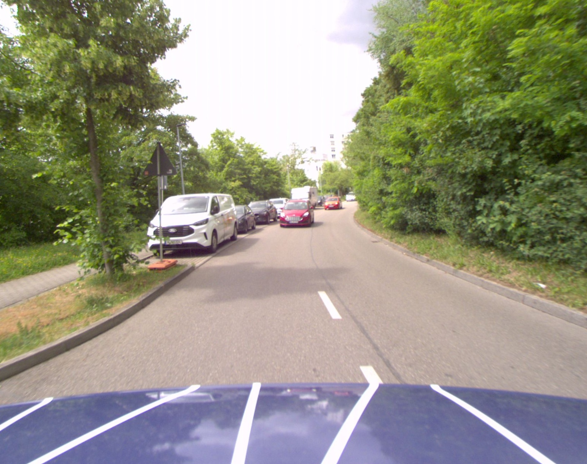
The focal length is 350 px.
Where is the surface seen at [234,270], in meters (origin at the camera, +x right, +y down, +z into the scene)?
(-1.57, 0.97, 8.78)

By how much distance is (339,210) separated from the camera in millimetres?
40207

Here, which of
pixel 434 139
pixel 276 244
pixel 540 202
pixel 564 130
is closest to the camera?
pixel 564 130

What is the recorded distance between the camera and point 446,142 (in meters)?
6.92

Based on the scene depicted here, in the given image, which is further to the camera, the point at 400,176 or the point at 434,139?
the point at 400,176

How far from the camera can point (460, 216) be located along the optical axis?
7.64 m

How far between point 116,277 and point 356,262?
20.3 ft

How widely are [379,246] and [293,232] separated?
7.02 m

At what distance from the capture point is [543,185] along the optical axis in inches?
225

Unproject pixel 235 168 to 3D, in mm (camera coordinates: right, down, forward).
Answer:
(-6813, -7162, 38522)

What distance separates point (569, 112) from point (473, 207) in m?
2.49

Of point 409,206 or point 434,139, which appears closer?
point 434,139

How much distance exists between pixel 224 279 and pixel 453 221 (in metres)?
5.14

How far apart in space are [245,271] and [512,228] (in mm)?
5500

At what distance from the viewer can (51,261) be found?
30.7 ft

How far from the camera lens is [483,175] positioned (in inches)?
253

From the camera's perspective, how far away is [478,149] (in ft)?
21.8

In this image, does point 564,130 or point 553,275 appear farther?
point 553,275

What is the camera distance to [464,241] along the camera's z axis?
8.22 meters

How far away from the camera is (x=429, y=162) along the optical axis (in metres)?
8.44

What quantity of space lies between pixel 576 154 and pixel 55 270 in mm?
11072

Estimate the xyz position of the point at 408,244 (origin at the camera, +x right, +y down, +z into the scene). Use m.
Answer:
(3.35, 0.34, 10.92)

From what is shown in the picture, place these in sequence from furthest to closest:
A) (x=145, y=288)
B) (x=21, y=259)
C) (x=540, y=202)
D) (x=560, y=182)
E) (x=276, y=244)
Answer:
1. (x=276, y=244)
2. (x=21, y=259)
3. (x=145, y=288)
4. (x=540, y=202)
5. (x=560, y=182)
